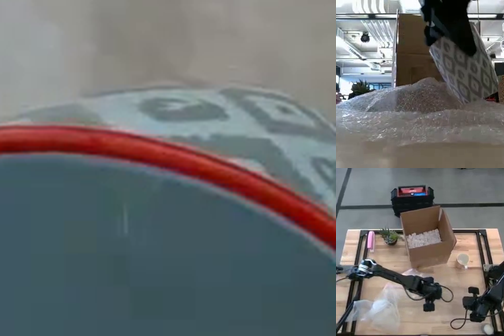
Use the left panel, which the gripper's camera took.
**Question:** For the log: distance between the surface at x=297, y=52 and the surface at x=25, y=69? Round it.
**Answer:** ~9 centimeters

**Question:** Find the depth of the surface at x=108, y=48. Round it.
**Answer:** The surface at x=108, y=48 sits about 24 centimeters away.

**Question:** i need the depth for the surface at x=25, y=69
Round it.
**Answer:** Looks like 25 centimeters.

